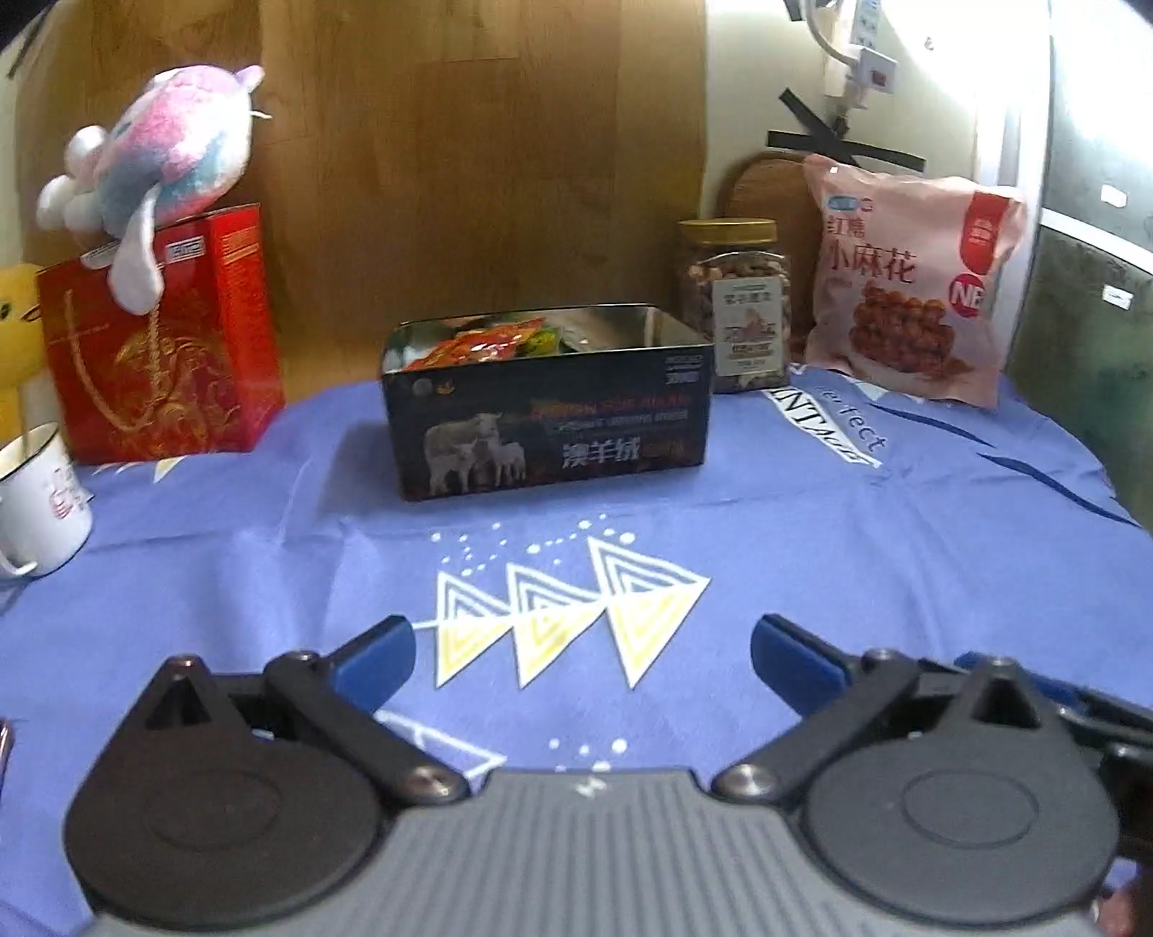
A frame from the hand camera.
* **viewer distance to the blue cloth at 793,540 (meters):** 0.291
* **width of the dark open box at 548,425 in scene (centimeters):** 20.0
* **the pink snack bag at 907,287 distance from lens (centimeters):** 41.4
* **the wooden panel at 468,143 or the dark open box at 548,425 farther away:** wooden panel
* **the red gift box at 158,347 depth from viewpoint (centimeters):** 30.8
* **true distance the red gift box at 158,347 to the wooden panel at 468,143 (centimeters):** 31.0
